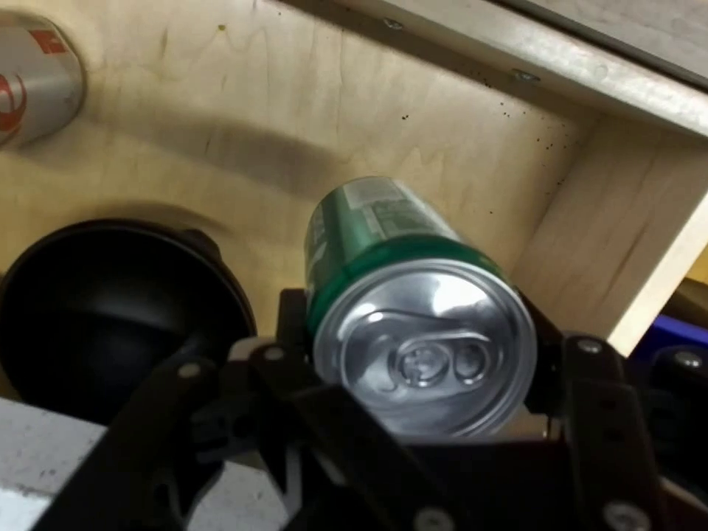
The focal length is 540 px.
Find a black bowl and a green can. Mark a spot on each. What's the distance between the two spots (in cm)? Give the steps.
Black bowl: at (122, 297), depth ≈ 25.0 cm
Green can: at (421, 327), depth ≈ 13.6 cm
Gap across the image ≈ 11.2 cm
Depth gap = 25.0 - 13.6 = 11.4 cm
Total distance = sqrt(gap across the image^2 + depth gap^2) = sqrt(11.2^2 + 11.4^2) = 16.0 cm
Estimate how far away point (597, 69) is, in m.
0.177
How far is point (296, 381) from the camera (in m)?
0.112
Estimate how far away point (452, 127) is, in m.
0.267
